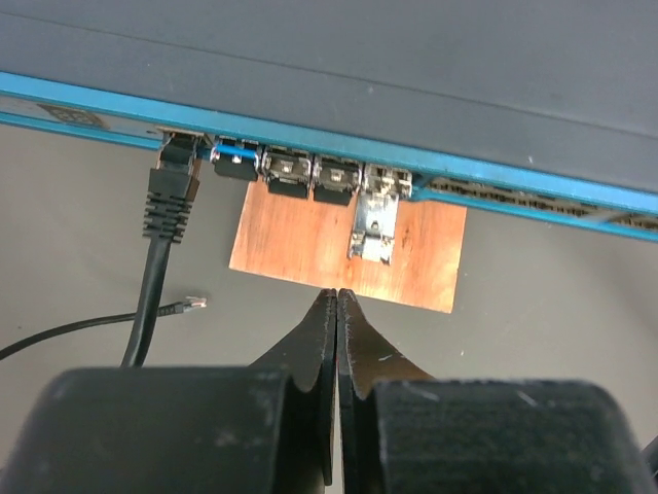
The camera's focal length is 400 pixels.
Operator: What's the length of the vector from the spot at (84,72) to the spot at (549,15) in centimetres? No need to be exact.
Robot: 13 centimetres
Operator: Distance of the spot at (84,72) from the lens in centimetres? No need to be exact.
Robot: 10 centimetres
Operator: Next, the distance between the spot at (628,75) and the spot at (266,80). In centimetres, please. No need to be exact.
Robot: 10 centimetres
